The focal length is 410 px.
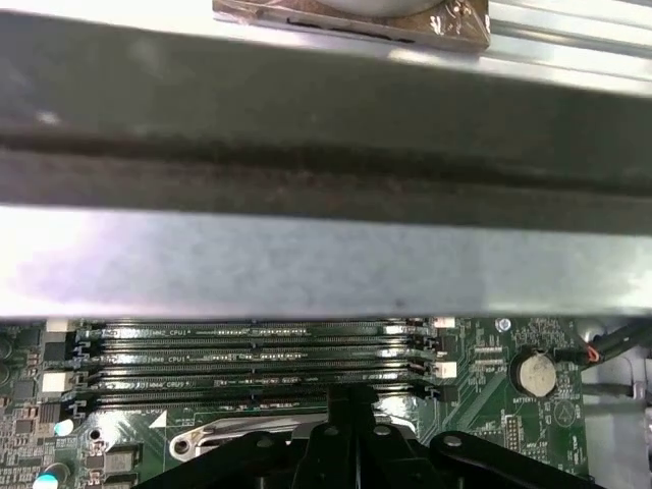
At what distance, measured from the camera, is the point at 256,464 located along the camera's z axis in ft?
0.327

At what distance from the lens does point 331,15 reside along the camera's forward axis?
217 mm

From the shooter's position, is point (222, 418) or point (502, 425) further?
point (502, 425)

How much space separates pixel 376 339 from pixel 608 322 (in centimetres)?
14.4

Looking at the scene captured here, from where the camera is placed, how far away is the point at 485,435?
0.611 ft

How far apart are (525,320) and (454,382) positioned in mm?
48

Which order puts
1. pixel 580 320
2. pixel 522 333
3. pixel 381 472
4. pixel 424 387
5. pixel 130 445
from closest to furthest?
pixel 381 472
pixel 130 445
pixel 424 387
pixel 522 333
pixel 580 320

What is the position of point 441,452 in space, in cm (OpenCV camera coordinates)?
(3.1, 5.3, 10.5)

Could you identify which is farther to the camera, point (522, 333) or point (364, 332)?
point (522, 333)

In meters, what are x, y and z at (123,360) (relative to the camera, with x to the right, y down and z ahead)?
(-0.078, 0.043, 0.156)

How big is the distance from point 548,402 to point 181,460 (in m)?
0.170

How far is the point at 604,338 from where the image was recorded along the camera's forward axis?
0.712ft

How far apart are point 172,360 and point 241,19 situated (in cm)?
17.5

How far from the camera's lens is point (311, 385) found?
0.559ft

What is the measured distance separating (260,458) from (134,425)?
8.1cm

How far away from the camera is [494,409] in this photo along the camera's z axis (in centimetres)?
18.9

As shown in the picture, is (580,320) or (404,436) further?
(580,320)

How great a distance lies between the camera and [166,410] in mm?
159

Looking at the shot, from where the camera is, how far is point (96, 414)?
0.505 feet

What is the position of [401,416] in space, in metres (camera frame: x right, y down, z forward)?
(0.035, 0.074, 0.178)

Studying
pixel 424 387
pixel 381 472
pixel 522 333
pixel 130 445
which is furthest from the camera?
pixel 522 333

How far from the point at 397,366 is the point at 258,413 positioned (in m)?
0.063

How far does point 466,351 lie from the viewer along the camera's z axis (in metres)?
0.189
